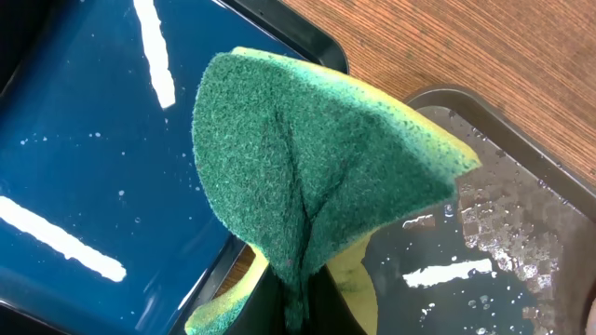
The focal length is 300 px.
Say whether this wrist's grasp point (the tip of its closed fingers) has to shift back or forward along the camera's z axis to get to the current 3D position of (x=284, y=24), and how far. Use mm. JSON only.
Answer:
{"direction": "forward", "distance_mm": 91}

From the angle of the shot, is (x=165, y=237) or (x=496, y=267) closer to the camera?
(x=165, y=237)

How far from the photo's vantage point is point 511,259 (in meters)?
0.25

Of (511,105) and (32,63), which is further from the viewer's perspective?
(511,105)

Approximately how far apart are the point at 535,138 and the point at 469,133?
0.200 ft

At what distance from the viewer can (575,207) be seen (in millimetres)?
251

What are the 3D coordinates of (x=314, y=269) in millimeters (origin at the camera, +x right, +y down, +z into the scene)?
(4, 26, 77)

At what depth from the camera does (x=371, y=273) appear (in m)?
0.24

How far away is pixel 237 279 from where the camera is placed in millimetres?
228

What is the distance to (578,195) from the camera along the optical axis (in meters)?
0.24

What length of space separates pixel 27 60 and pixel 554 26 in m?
0.38

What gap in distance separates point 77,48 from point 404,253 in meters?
0.27

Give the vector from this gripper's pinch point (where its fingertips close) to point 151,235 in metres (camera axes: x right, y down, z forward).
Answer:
(-0.104, 0.014, 0.119)

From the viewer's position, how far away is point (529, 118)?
0.790ft

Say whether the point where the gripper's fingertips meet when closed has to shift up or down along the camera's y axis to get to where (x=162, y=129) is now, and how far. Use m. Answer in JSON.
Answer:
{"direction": "up", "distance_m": 0.060}

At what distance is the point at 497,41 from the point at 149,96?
259 millimetres

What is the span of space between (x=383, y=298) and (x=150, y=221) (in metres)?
0.19

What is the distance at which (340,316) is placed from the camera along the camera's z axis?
0.196 feet

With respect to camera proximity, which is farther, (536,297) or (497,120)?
(536,297)

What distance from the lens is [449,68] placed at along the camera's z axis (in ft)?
0.75

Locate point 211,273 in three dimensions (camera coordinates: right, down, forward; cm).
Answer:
(-6.4, 7.7, 22.1)

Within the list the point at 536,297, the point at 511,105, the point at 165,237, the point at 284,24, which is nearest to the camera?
the point at 284,24

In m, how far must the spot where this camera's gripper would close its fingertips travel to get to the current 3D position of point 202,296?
0.15

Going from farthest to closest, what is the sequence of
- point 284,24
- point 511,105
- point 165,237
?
point 511,105 → point 165,237 → point 284,24

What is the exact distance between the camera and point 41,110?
195 mm

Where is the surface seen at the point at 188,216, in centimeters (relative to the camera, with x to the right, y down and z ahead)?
(-7.9, 3.4, 21.5)

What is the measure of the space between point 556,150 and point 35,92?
15.30 inches
